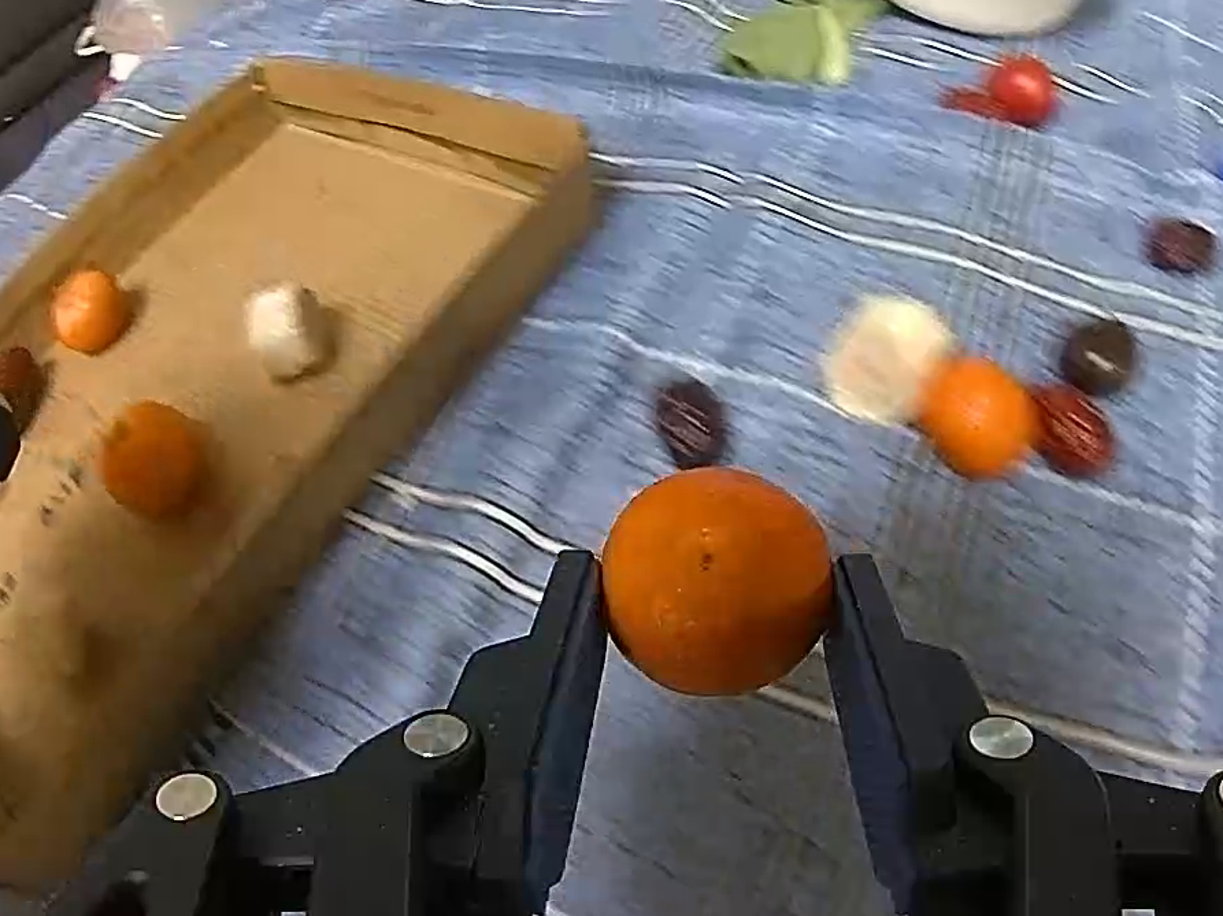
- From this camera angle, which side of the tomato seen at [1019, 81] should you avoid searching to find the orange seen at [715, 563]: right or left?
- Right
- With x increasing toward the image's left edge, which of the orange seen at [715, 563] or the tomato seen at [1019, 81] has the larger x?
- The orange
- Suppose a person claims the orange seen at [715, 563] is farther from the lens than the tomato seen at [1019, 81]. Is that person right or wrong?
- Wrong
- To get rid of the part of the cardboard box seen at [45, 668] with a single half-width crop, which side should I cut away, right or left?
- Left
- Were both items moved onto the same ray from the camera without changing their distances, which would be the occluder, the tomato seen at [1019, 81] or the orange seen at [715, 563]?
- The orange
